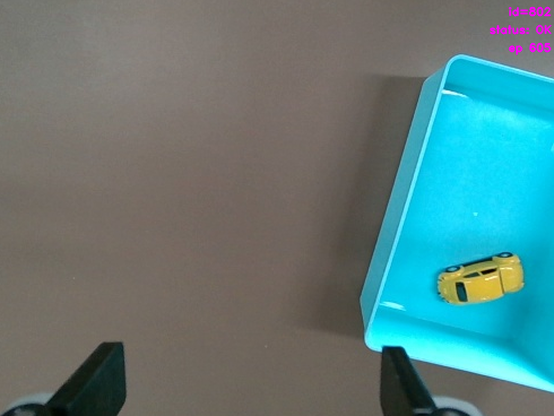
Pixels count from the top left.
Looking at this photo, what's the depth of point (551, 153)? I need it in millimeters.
534
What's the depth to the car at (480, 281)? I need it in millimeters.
532
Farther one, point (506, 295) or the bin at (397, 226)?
point (506, 295)
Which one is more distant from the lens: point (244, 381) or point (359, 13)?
point (244, 381)
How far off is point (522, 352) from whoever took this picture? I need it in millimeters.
563
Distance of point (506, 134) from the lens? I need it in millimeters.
531
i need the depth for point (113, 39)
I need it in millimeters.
518
